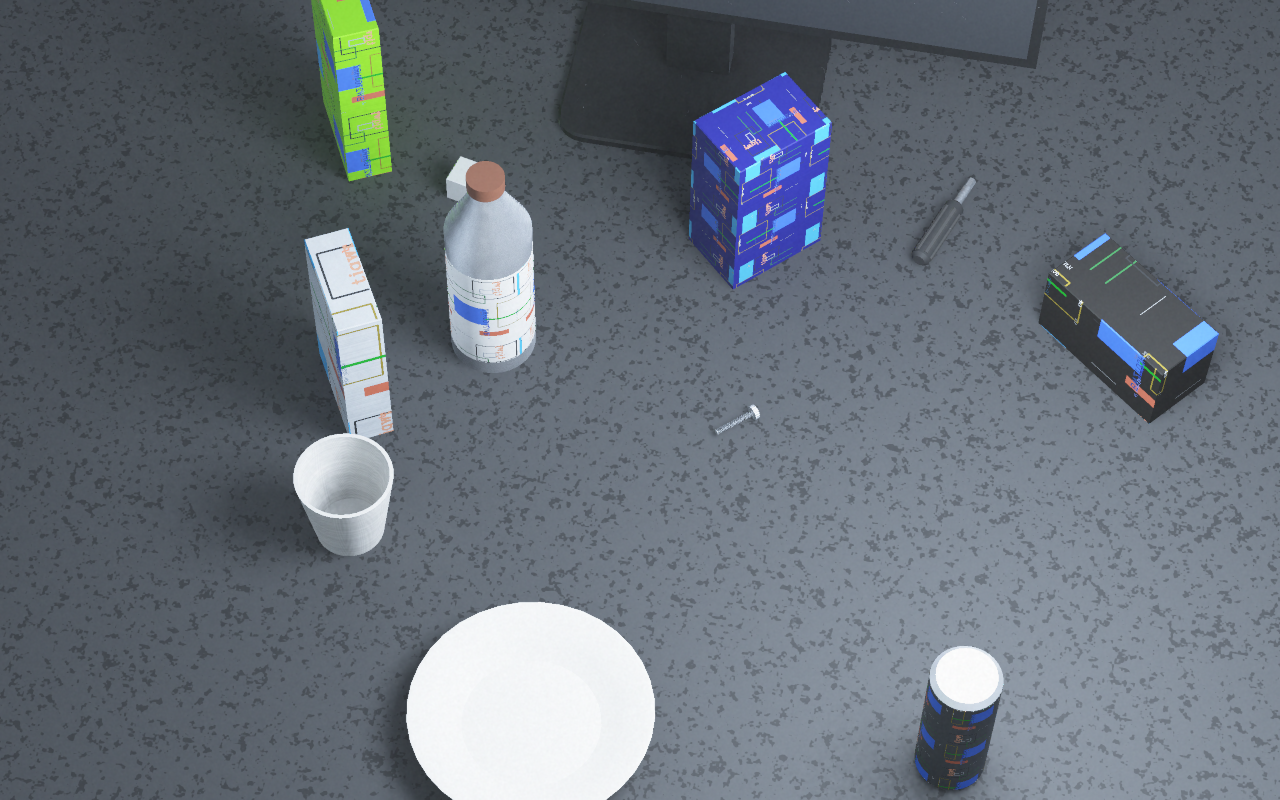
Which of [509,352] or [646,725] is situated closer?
[646,725]

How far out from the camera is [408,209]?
2556mm

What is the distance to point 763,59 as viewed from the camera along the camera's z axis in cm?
263.9

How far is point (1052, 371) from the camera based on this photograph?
8.107 feet

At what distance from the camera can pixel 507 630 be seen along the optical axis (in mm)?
2314

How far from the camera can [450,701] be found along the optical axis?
2287 mm

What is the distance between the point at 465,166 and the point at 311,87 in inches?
6.98

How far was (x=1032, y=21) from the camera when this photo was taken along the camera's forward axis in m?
2.483

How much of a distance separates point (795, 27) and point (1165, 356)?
16.82 inches

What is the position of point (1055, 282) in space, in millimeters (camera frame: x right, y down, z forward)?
(335, -95, 2438)

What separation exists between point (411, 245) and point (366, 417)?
0.647 feet

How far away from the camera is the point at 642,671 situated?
228.6cm

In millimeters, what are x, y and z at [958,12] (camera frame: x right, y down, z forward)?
(263, -320, 2491)

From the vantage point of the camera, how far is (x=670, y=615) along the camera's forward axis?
234.0 cm

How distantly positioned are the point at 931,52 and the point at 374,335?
0.557 metres
